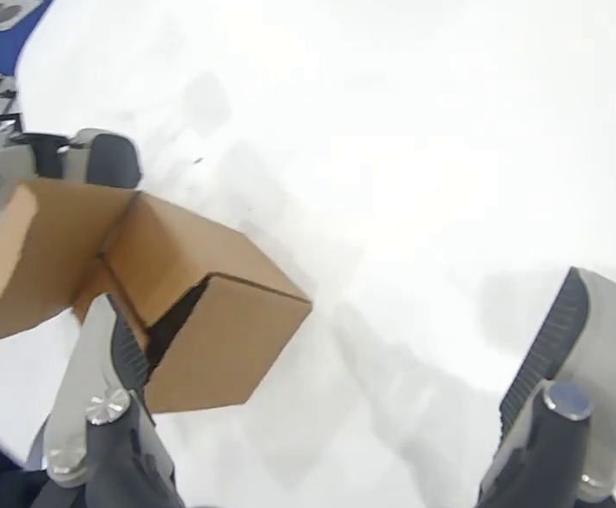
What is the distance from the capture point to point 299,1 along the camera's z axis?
304mm

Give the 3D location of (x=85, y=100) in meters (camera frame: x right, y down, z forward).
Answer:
(-0.239, -0.169, 0.452)

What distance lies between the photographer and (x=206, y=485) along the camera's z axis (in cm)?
24.7

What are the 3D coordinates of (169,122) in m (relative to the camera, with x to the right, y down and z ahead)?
(-0.114, -0.113, 0.355)

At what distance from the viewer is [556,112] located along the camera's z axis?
189 mm

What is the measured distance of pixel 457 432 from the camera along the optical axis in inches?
7.06

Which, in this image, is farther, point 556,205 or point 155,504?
point 556,205

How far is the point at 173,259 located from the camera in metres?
0.180

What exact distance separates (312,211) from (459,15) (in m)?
0.135

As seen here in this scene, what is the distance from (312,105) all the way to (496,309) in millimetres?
171

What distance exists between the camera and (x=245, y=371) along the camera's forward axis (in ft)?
0.740

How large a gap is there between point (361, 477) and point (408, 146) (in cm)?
17.3

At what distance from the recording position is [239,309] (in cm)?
19.2

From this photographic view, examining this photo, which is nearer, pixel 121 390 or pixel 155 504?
pixel 155 504

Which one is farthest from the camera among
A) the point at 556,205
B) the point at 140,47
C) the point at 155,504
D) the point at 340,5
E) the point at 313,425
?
the point at 140,47

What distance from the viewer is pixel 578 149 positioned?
0.180 metres

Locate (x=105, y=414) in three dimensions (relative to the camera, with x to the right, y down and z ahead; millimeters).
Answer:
(-39, 32, 80)

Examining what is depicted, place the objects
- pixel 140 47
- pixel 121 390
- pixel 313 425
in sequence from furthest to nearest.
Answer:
1. pixel 140 47
2. pixel 313 425
3. pixel 121 390

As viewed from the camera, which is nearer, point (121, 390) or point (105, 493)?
point (105, 493)

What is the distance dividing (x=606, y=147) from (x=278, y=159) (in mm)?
178

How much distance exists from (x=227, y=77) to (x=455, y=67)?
0.180 meters

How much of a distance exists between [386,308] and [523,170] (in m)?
0.091

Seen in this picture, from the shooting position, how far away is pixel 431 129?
0.727ft
